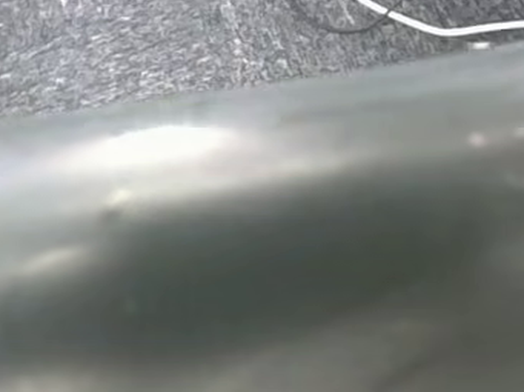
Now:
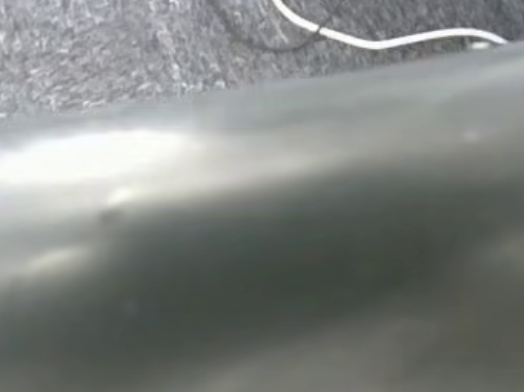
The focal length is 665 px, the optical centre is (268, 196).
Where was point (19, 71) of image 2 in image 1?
[79, 36]
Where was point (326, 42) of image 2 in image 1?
[394, 26]
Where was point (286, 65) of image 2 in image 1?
[351, 47]
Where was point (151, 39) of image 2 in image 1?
[214, 12]
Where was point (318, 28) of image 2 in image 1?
[387, 11]
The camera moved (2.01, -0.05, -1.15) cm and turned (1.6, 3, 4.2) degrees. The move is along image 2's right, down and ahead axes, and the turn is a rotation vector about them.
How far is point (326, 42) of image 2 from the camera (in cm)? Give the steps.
Same point in image 1: (394, 26)
Lens distortion: small
Corrected for the turn = (394, 26) rotated by (-1.6, -3, -4.2) degrees = (346, 40)
Shift in x = 346 − 326 = 20 px
Pixels from centre = 346 − 268 = 78 px
Depth = (focal length × move right − pixels from centre × move ahead) / shift = (665 × 2.01 − 78 × (-1.15)) / 20 = (1336.65 − (-89.7)) / 20 = 1426.35 / 20 = 71.3 cm
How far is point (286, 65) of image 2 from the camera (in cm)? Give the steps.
Same point in image 1: (351, 47)
Lens distortion: small
Corrected for the turn = (351, 47) rotated by (-1.6, -3, -4.2) degrees = (305, 63)
Shift in x = 305 − 286 = 19 px
Pixels from centre = 305 − 268 = 37 px
Depth = (focal length × move right − pixels from centre × move ahead) / shift = (665 × 2.01 − 37 × (-1.15)) / 19 = (1336.65 − (-42.55)) / 19 = 1379.2 / 19 = 72.6 cm
